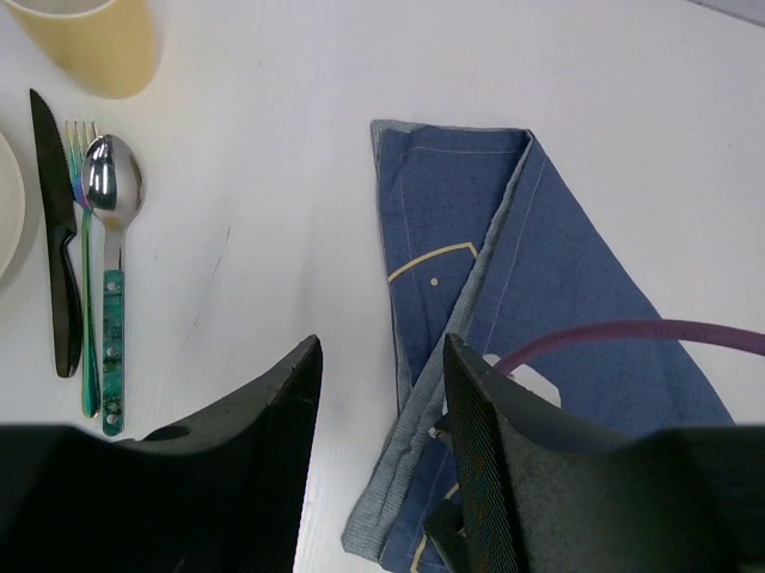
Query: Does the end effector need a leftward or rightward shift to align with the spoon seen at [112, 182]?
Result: Left
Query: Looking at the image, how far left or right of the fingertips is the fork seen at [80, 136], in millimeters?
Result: Left by 227 millimeters
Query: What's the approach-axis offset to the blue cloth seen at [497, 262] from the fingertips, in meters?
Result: 0.19 meters
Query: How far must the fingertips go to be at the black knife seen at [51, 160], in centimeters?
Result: 33 centimeters
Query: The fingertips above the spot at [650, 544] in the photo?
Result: Yes
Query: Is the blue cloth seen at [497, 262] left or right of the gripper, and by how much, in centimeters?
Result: Right by 10 centimeters
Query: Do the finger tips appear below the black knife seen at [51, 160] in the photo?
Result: Yes
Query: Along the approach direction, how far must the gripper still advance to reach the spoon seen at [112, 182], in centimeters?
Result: 18 centimeters
